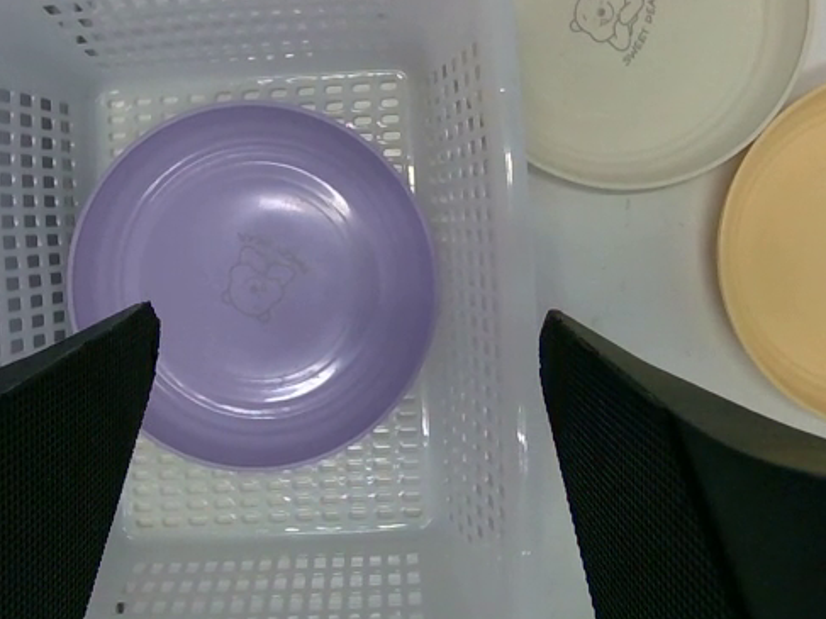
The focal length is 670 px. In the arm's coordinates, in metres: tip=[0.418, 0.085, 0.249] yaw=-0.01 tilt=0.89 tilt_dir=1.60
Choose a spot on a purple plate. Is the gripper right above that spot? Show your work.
Purple plate: pixel (277, 248)
Where the gripper would land: (381, 276)
Gap right in the image: about -0.059 m
Gap up in the image: about 0.014 m
Image right, in the arm's axes = (cos(yaw), sin(yaw)) = (cos(-0.01), sin(-0.01)) = (1.000, -0.010)
Image up, in the arm's axes = (-sin(yaw), cos(yaw)) = (0.010, 1.000)
Move = gap right * image right + gap up * image up = -0.059 * (1.000, -0.010) + 0.014 * (0.010, 1.000) = (-0.059, 0.015) m
New position = tip + move = (0.418, 0.085) + (-0.059, 0.015) = (0.359, 0.100) m
Distance to move = sqrt((-0.059)^2 + 0.015^2) = 0.061 m
Lined up (within 0.02 m)? 0.061 >= 0.02, so no
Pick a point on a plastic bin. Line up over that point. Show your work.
Plastic bin: pixel (51, 48)
Where the gripper would land: (381, 276)
Gap right in the image: about -0.166 m
Gap up in the image: about 0.115 m
Image right, in the arm's axes = (cos(yaw), sin(yaw)) = (cos(-0.01), sin(-0.01)) = (1.000, -0.010)
Image up, in the arm's axes = (-sin(yaw), cos(yaw)) = (0.010, 1.000)
Move = gap right * image right + gap up * image up = -0.166 * (1.000, -0.010) + 0.115 * (0.010, 1.000) = (-0.165, 0.117) m
New position = tip + move = (0.418, 0.085) + (-0.165, 0.117) = (0.253, 0.202) m
Distance to move = sqrt((-0.165)^2 + 0.117^2) = 0.202 m
Lined up before moving (within 0.02 m)? 0.202 >= 0.02, so no
